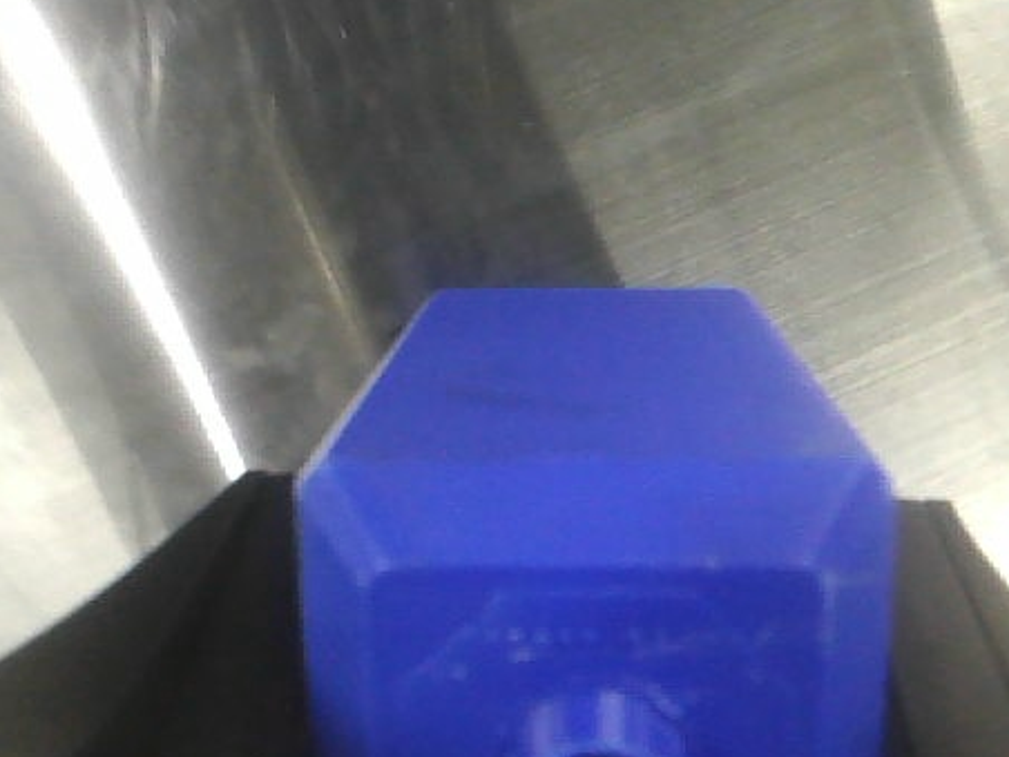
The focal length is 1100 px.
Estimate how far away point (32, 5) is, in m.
0.201
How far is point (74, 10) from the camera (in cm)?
20.2
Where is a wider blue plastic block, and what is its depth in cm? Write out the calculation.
Location: (597, 521)
Opposite edges: (304, 601), (887, 601)
Size in the image = 887 - 304 = 583 px
Physical size: about 4.2 cm
Depth = focal length * physical size / size in the image = 1100 * 4.2 / 583 = 7.9 cm
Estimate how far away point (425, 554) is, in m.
0.076
